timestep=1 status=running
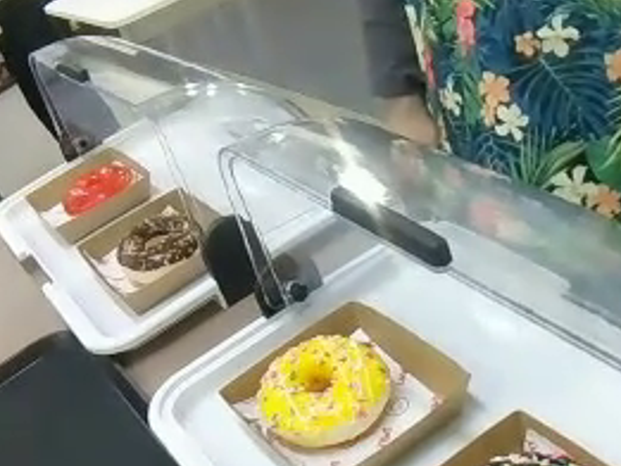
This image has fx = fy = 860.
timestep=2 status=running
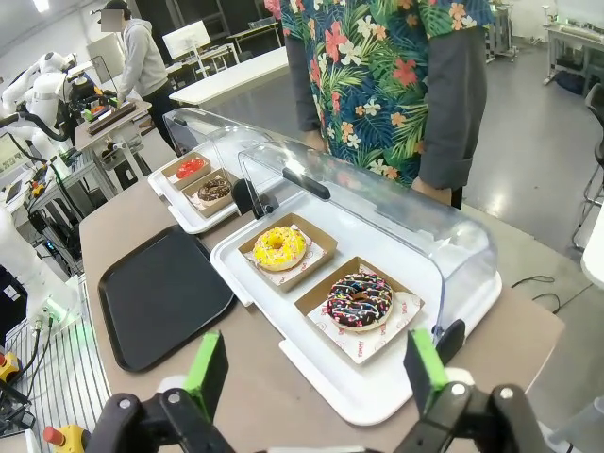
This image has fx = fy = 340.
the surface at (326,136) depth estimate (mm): 797
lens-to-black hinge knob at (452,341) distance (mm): 373
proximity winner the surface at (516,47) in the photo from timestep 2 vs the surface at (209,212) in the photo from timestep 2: surface at (209,212) in the photo from timestep 2
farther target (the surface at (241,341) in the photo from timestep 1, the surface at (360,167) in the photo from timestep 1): surface at (241,341) in the photo from timestep 1
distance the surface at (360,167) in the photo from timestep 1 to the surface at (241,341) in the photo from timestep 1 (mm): 215
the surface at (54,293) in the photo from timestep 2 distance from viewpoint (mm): 794
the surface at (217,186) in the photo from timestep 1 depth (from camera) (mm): 728
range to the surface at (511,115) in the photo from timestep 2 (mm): 2395
